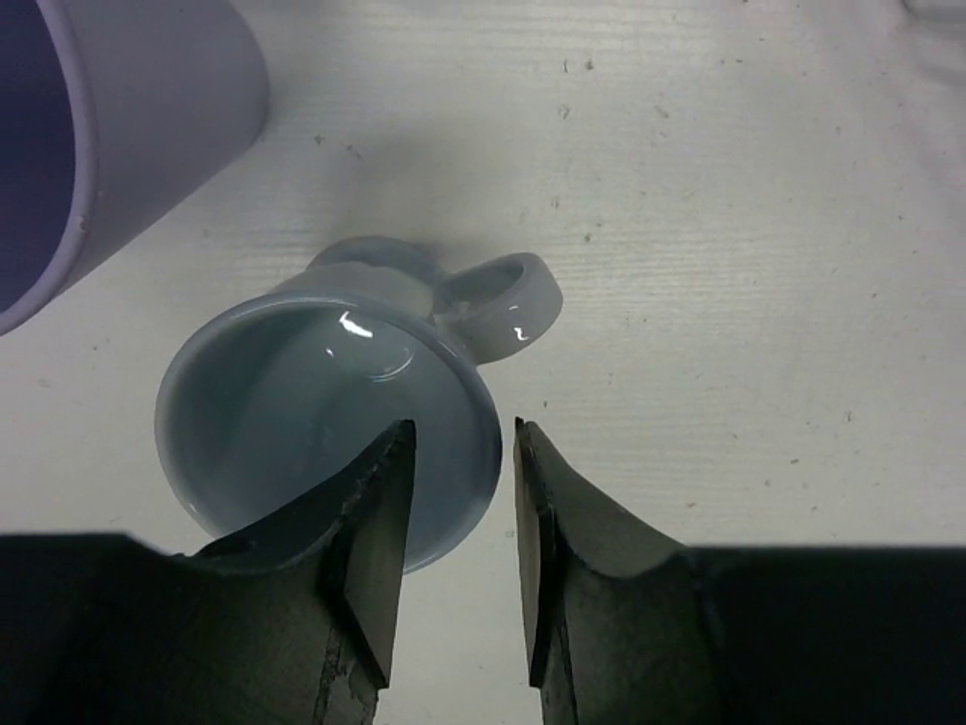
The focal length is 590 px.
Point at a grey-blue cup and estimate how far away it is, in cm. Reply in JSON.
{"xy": [276, 393], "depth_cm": 17.0}
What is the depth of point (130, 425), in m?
0.249
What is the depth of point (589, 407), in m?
0.252
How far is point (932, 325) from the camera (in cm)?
23.9
